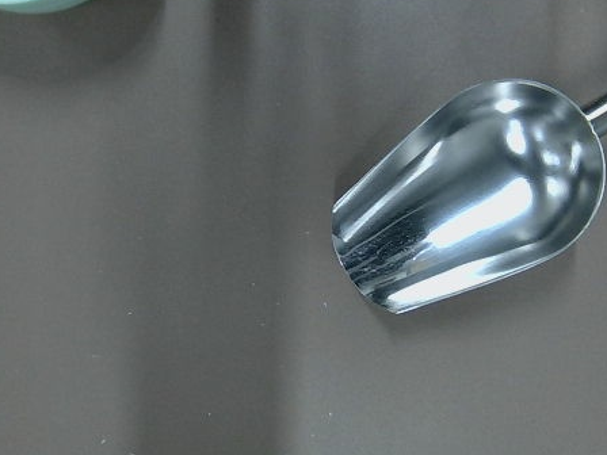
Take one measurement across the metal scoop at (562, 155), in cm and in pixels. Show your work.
Real size ≈ 8.0 cm
Edge pixels: (508, 81), (598, 205)
Size in pixels = √((598 - 508)² + (205 - 81)²) = 153 px
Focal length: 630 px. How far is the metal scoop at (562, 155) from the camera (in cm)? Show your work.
Distance = focal length · real size / size in pixels = 630 · 8.0 / 153 = 32.9 cm
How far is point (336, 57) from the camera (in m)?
0.37
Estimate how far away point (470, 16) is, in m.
0.37
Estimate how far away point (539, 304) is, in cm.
36.0
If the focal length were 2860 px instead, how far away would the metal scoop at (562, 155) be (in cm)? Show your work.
Distance = focal length · real size / size in pixels = 2860 · 8.0 / 153 = 149.5 cm
